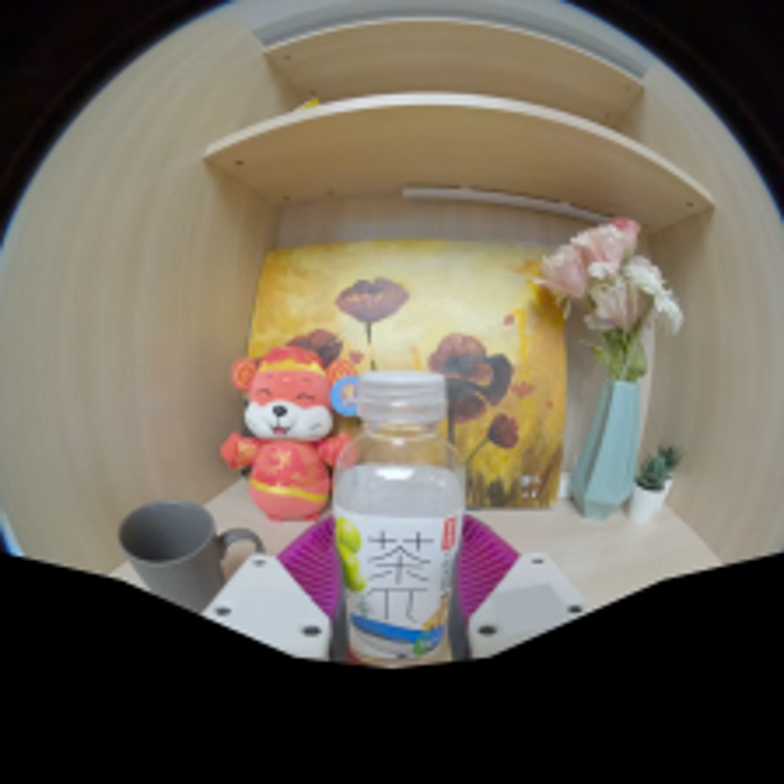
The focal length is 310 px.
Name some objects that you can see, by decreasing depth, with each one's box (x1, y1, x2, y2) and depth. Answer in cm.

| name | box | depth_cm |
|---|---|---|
| yellow flower painting | [248, 238, 567, 508] | 41.6 |
| red plush toy | [220, 346, 350, 522] | 33.8 |
| light blue vase | [570, 382, 640, 522] | 33.1 |
| pink flower | [542, 245, 588, 298] | 30.6 |
| pink flower | [584, 280, 651, 332] | 29.8 |
| pink flower | [570, 224, 626, 280] | 26.6 |
| pink flower | [612, 217, 640, 259] | 24.8 |
| gray mug | [119, 500, 262, 612] | 18.7 |

